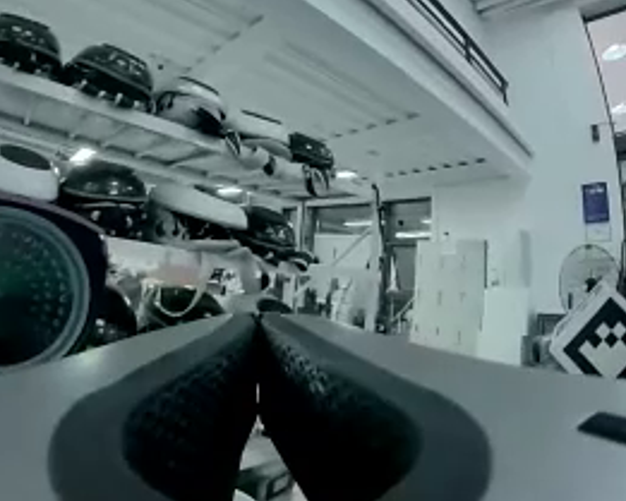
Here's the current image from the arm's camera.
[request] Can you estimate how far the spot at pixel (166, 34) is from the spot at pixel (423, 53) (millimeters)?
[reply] distance from the spot at pixel (423, 53) to the spot at pixel (166, 34) is roughly 1862 mm
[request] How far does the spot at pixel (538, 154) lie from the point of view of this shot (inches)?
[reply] The estimated depth of the spot at pixel (538, 154) from the camera is 166.0 in.
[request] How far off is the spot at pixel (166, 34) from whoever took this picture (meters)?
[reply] The spot at pixel (166, 34) sits 2.110 m from the camera.
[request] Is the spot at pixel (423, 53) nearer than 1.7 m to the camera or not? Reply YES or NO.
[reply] NO
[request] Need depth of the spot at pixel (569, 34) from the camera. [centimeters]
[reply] The depth of the spot at pixel (569, 34) is 380.0 cm.
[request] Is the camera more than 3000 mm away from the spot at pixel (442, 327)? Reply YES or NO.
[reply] YES
